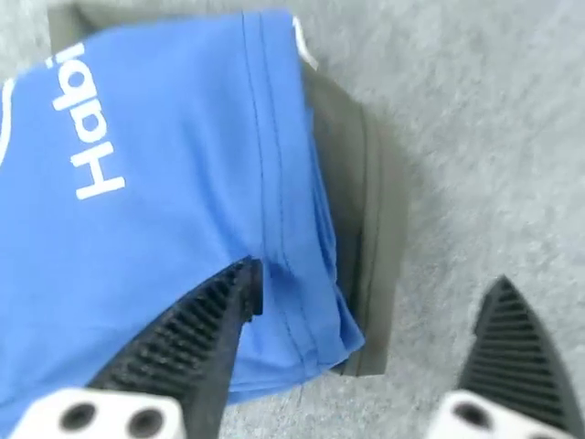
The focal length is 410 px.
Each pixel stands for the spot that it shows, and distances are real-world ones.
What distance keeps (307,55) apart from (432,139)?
84 millimetres

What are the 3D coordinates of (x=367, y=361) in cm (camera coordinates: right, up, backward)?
(4.6, -8.4, -24.0)

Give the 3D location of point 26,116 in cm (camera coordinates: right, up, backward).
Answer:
(-10.7, 4.0, -17.0)

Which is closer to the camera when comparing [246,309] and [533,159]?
[246,309]

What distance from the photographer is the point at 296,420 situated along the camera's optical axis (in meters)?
0.241

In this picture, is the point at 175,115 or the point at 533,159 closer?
the point at 175,115

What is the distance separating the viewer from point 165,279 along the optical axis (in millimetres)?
160

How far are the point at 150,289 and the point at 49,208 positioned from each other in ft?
0.178

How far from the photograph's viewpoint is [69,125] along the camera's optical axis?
0.545 feet

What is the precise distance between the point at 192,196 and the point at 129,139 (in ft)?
0.111

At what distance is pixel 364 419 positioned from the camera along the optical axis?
24.3 centimetres

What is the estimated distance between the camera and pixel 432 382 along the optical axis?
0.799 feet

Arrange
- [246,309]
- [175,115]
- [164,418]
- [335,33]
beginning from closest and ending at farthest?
[164,418] < [246,309] < [175,115] < [335,33]

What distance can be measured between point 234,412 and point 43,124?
17.8cm

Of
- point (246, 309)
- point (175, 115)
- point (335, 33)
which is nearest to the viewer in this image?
point (246, 309)

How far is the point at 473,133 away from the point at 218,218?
0.160 meters

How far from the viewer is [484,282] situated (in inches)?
9.48

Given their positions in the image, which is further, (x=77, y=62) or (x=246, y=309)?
(x=77, y=62)

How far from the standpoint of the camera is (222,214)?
157 millimetres

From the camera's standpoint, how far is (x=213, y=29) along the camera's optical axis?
0.523 ft

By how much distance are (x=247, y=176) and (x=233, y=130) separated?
0.018m

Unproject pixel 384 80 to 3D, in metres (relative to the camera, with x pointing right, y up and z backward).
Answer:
(0.053, 0.075, -0.231)

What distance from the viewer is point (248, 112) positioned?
0.157 metres
